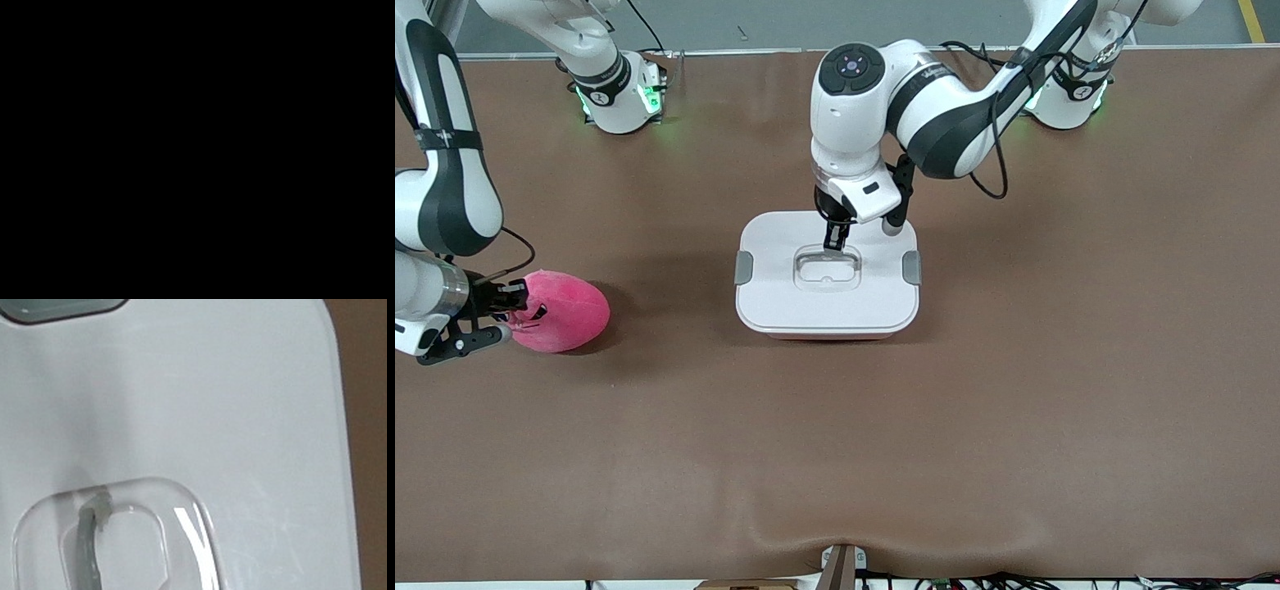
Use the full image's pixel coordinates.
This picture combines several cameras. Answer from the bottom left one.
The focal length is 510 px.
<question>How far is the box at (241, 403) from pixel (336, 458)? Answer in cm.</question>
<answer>approx. 5.3 cm</answer>
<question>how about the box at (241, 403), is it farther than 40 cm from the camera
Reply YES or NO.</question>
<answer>NO</answer>
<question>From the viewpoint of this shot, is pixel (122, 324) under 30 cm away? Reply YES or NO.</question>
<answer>YES</answer>
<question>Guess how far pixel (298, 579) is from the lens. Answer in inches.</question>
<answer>approx. 9.9 in</answer>
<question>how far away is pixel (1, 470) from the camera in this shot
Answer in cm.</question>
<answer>approx. 22.2 cm</answer>
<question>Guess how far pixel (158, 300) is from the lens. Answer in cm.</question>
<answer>approx. 22.4 cm</answer>
